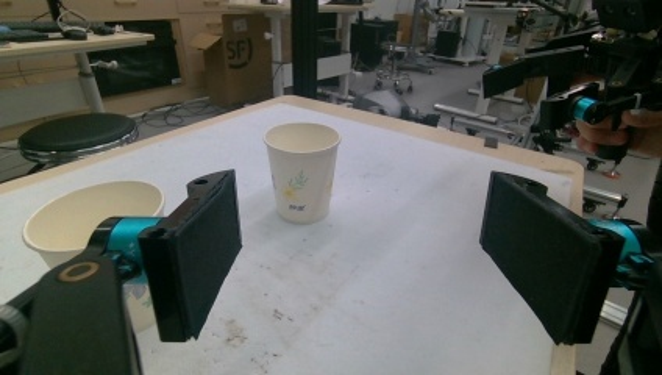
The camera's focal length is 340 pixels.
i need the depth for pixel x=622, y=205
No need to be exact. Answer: 154 cm
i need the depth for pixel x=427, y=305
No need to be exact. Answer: 25 cm
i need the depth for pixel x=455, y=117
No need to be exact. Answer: 253 cm
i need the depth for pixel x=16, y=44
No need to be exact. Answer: 116 cm
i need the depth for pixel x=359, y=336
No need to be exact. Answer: 22 cm
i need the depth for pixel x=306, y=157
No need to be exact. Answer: 28 cm
